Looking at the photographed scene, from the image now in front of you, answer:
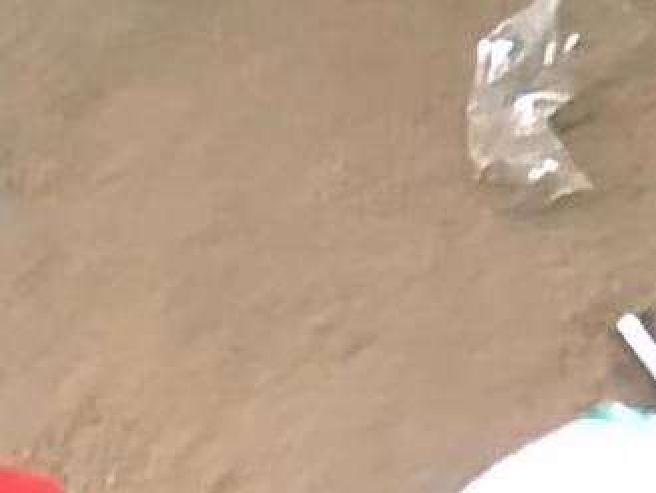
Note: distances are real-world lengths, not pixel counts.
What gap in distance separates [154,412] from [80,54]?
0.164 meters

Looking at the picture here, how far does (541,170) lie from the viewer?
0.636m

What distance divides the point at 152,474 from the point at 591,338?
0.208 metres

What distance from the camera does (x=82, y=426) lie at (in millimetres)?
657

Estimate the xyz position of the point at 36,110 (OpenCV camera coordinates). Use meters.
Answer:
(-0.131, -0.061, 0.656)

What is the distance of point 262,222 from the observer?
2.155 ft

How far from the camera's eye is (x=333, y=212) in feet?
2.156

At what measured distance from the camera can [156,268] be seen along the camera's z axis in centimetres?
65.7

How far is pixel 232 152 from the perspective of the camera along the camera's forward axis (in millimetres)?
655

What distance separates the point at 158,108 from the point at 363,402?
0.162 metres

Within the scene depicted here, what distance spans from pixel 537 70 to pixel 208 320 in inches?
7.31

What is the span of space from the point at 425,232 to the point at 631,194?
3.83 inches

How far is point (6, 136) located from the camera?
0.656 meters

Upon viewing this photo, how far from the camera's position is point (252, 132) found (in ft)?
2.147

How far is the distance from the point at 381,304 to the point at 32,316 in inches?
6.14

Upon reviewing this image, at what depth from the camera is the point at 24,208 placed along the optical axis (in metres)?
0.655

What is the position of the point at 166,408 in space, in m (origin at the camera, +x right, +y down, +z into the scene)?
(-0.072, 0.072, 0.658)

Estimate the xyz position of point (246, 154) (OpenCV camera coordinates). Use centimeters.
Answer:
(-3.7, -4.2, 65.5)
